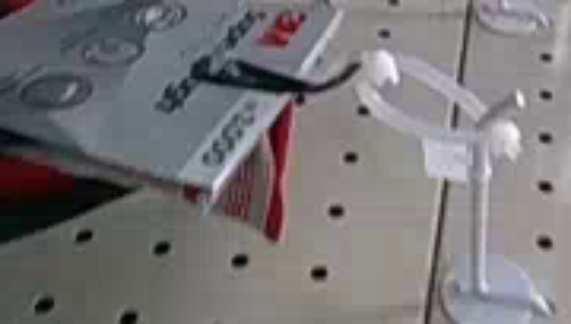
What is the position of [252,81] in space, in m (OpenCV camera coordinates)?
(-0.008, -0.021, 0.180)

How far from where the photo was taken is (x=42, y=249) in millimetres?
269

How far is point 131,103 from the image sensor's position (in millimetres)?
177

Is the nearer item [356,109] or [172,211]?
[172,211]

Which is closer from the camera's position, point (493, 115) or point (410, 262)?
point (493, 115)

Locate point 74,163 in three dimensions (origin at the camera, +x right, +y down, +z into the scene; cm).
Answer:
(-4.7, 0.0, 16.9)

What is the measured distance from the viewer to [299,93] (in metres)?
0.175

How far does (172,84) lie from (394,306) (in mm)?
112

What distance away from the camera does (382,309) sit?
0.240 m

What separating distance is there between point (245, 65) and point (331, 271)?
3.81 inches

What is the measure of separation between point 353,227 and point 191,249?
6.0 centimetres

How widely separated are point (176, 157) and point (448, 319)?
0.122 m

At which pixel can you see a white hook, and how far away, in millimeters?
(480,223), 218 millimeters

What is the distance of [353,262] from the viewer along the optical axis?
0.254 meters

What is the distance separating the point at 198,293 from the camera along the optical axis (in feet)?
0.822

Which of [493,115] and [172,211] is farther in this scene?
[172,211]

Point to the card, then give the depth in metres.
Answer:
[106,74], 0.187 metres

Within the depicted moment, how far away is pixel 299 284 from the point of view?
0.250 m

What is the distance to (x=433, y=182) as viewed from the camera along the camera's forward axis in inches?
10.94
